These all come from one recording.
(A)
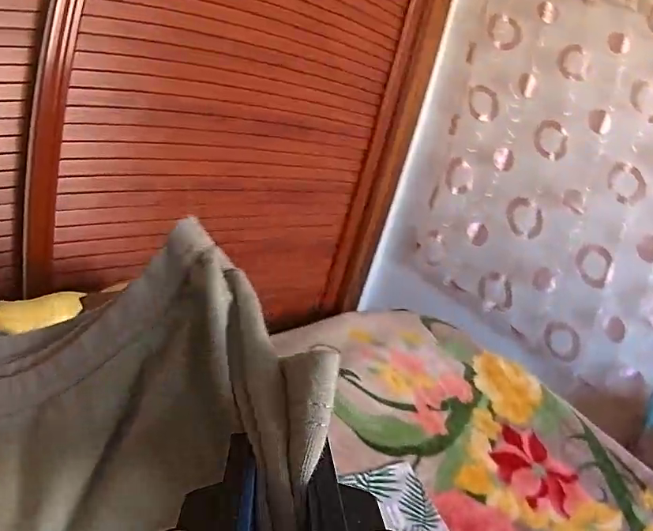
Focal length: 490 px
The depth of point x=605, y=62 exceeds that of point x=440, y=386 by 1.8ft.
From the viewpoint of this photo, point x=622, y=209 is 4.9ft away.
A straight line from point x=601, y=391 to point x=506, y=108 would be 3.6ft long.
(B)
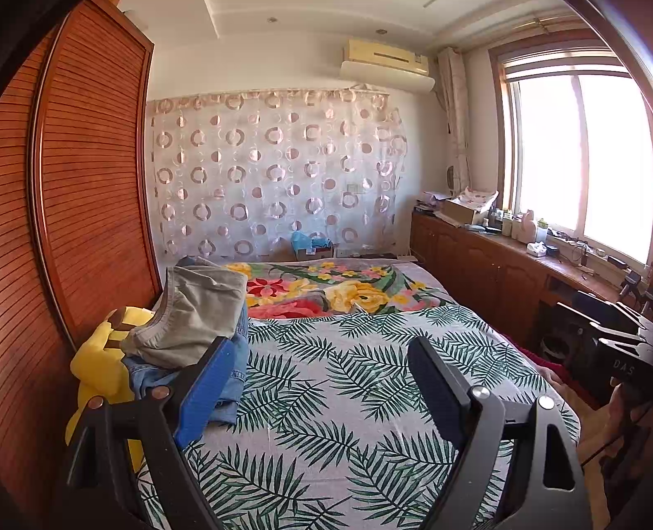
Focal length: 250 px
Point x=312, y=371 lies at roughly 1.3ft from the camera.
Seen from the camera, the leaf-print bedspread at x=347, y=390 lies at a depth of 1.2ft.
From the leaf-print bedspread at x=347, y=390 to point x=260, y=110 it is 6.8ft.
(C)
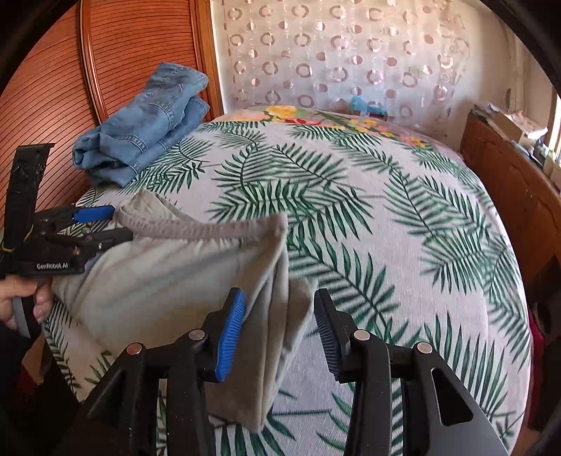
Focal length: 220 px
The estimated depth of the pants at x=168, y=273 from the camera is 0.5ft.
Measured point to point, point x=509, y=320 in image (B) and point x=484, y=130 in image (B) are 5.1ft apart.
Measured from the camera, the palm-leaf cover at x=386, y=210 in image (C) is 0.7ft away.
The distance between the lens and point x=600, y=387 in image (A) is 5.2ft.
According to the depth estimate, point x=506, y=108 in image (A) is 5.8ft from the camera.
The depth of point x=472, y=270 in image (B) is 5.3ft.
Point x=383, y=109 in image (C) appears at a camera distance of 4.9ft.
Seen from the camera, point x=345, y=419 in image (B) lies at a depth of 1.0ft.
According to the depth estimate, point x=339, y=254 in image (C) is 0.6ft from the camera.
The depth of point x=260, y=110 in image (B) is 5.7ft.
